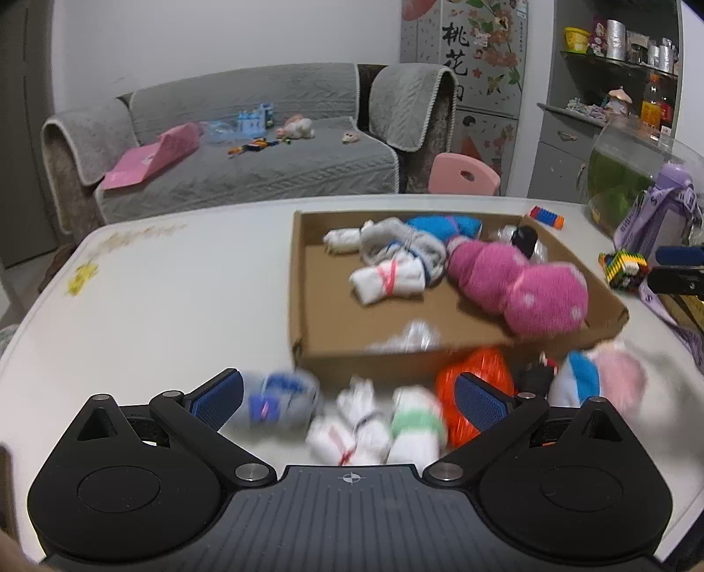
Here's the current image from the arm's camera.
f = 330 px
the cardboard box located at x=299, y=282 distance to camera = 278 mm
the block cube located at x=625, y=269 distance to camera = 331 mm
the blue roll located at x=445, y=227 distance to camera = 370 mm
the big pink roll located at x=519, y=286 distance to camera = 265 mm
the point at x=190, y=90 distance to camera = 1198 mm
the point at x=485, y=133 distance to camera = 1322 mm
